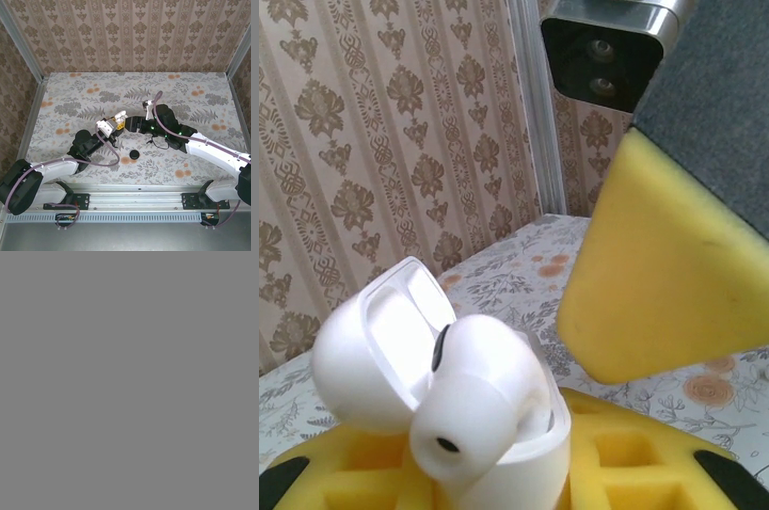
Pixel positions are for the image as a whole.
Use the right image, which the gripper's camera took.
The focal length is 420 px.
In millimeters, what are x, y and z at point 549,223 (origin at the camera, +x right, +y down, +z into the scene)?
(70, -62, 828)

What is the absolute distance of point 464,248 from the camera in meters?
0.76

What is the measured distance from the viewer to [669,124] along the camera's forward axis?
0.06 metres

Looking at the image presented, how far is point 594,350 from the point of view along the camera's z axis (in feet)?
0.23

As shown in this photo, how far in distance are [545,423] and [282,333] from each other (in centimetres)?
57.0

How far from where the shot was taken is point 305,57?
1.669ft

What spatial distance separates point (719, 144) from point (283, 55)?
1.913 feet

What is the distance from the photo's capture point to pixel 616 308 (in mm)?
63

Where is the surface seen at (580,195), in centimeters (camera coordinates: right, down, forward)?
(14.0, -12.5, 88.7)

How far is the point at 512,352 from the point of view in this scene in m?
0.06

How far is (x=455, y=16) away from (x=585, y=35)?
0.65m

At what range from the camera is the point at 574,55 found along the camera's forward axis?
0.14 metres

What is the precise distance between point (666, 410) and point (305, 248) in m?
0.47

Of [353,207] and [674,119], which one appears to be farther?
[353,207]

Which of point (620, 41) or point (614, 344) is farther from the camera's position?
point (620, 41)

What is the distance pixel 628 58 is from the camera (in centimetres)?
13.0
